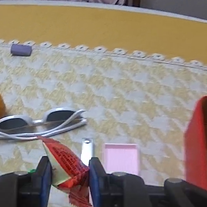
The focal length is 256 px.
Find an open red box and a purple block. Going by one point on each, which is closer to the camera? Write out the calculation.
Open red box: at (195, 139), depth ≈ 25.7 cm
Purple block: at (21, 49), depth ≈ 45.9 cm
Depths: 25.7 < 45.9
Closer to the camera: open red box
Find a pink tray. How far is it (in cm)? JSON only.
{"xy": [120, 157], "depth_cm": 29.9}
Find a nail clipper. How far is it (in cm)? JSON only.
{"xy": [86, 149], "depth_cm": 30.7}
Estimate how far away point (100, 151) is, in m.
0.312
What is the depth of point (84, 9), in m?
0.575
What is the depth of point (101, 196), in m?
0.093
